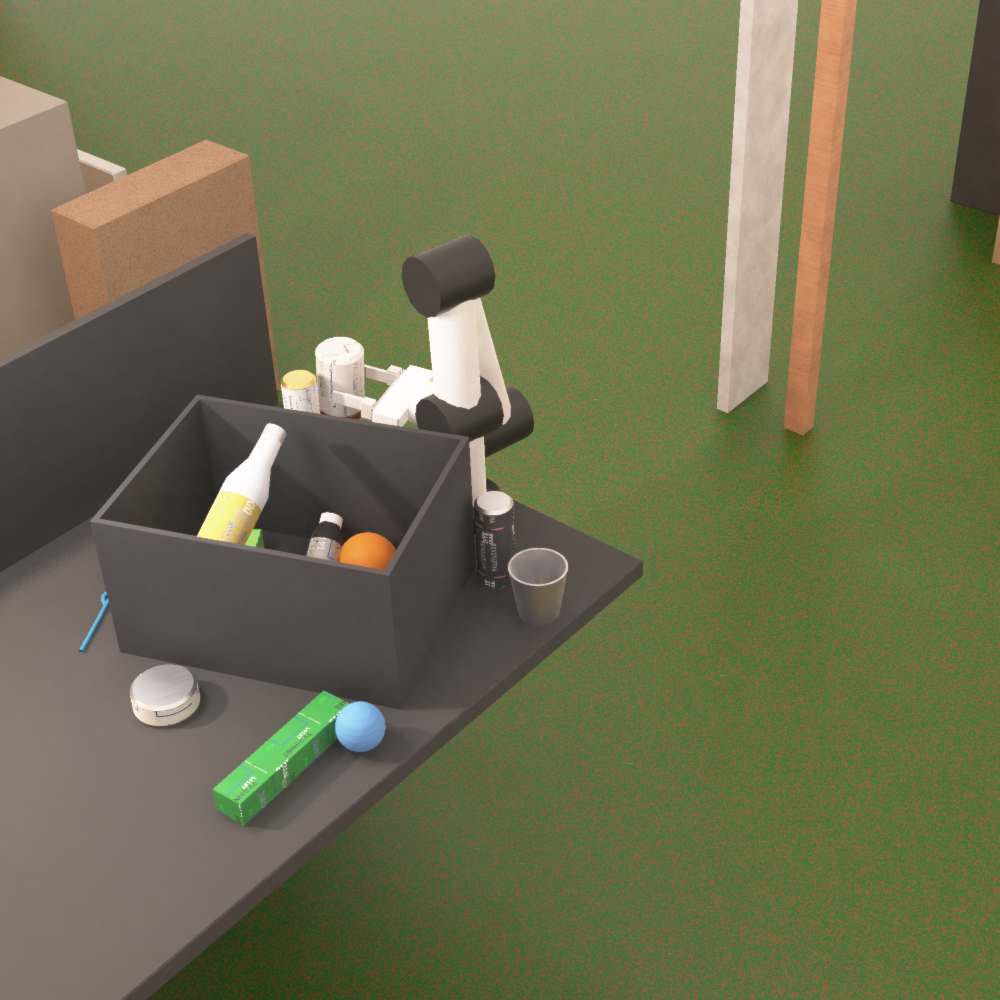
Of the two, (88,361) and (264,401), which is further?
(264,401)

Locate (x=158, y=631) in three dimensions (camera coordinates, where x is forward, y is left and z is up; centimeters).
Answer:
(209.6, 44.5, -17.1)

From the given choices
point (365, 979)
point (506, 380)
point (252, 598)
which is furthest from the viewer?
point (506, 380)

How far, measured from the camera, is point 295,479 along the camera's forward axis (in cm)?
226.5

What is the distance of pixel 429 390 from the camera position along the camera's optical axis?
7.966 ft

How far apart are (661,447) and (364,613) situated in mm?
1785

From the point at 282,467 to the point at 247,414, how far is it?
92mm

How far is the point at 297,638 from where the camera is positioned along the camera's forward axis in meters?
2.02

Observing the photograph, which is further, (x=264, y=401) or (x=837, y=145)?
(x=837, y=145)

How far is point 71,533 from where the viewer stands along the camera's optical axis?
7.732ft

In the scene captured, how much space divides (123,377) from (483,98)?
3113 mm

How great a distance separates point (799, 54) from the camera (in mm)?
5478

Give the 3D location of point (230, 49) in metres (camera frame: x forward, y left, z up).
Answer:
(5.681, 0.951, 1.590)

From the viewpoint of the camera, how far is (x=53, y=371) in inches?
90.50

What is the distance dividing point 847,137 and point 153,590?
3.48 metres

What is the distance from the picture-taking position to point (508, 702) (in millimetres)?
2998

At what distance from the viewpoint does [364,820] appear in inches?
109.31
